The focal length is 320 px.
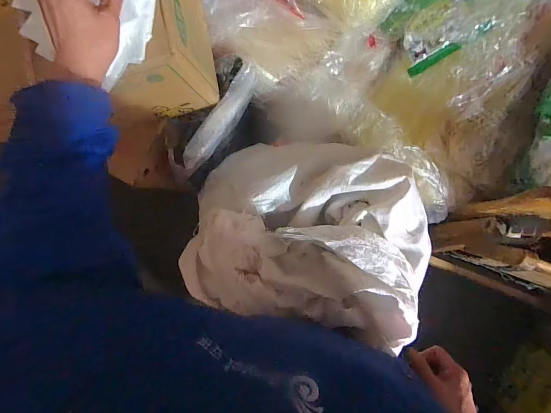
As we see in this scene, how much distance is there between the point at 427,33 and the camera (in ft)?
2.050

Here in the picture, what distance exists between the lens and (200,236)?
0.600 m

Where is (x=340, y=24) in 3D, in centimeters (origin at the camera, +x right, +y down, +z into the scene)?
(12.7, -35.5, 61.9)

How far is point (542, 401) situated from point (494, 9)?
1102mm

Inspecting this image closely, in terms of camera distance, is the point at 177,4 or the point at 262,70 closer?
the point at 177,4

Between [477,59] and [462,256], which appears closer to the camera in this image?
[477,59]

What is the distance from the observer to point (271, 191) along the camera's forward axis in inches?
24.70

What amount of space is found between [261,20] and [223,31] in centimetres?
8.3

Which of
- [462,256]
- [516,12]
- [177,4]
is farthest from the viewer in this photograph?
[462,256]

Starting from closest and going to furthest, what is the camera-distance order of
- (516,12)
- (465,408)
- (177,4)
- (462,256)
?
(465,408) → (177,4) → (516,12) → (462,256)

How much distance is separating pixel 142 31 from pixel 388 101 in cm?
49.5

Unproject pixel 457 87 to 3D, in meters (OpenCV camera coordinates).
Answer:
(0.354, -0.232, 0.618)

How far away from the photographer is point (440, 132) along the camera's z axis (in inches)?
24.48

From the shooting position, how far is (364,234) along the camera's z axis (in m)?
0.558

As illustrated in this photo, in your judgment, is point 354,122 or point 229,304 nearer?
point 229,304

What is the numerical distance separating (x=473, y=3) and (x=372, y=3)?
200 mm

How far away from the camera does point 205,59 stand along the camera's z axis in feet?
1.912

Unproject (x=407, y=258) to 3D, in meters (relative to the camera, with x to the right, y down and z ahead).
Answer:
(0.236, 0.093, 0.568)

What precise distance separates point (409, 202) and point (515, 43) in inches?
12.94

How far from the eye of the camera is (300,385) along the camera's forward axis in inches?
9.51

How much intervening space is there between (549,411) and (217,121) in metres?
1.245

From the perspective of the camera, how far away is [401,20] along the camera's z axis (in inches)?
24.90

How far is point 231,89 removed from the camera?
0.644 meters
